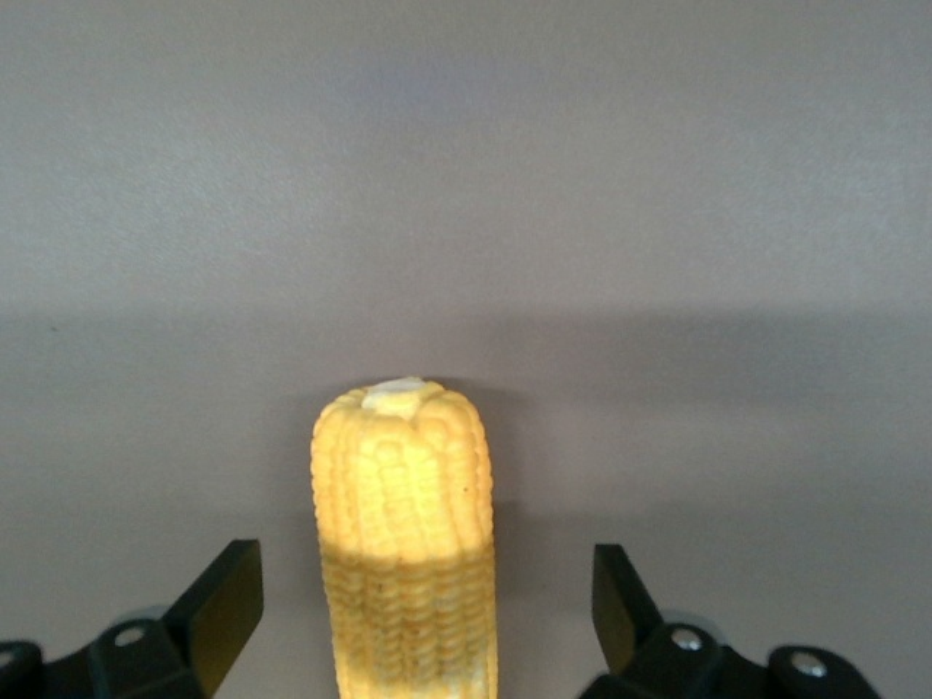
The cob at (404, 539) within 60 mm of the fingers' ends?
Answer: Yes.
